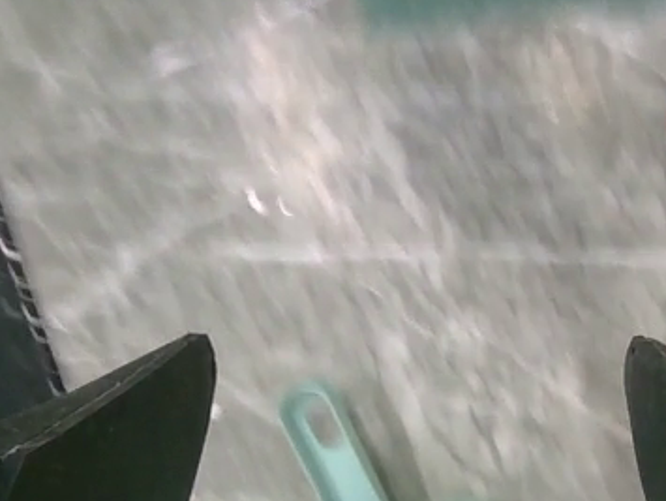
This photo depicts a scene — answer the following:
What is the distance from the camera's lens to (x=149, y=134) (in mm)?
399

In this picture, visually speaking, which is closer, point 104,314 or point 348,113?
point 348,113

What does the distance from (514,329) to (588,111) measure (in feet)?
0.353

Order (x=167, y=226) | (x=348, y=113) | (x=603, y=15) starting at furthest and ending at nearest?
(x=167, y=226) → (x=348, y=113) → (x=603, y=15)

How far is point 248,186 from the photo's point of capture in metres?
0.382

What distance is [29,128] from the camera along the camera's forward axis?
0.420m

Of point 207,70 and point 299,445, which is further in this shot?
point 207,70

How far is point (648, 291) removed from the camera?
1.058 ft

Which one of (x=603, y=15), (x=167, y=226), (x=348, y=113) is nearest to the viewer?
(x=603, y=15)

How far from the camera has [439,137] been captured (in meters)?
0.353

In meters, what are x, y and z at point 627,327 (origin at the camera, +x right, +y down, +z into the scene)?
(0.136, 0.036, 0.325)

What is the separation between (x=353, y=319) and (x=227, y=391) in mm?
76

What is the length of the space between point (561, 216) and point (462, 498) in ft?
0.469

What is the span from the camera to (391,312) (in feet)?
1.178

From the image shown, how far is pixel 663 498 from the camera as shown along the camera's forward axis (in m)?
0.115

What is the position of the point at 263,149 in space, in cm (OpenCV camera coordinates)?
(-3.4, -5.1, 38.0)

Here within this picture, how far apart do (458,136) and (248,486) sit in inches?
8.04

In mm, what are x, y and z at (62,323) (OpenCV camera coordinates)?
(-141, 39, 412)

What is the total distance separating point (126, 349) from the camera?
1.316 feet

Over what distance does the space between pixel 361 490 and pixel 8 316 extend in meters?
0.217

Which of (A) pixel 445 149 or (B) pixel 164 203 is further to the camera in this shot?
(B) pixel 164 203

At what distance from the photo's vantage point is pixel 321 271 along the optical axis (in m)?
0.370

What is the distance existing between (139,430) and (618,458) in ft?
0.886
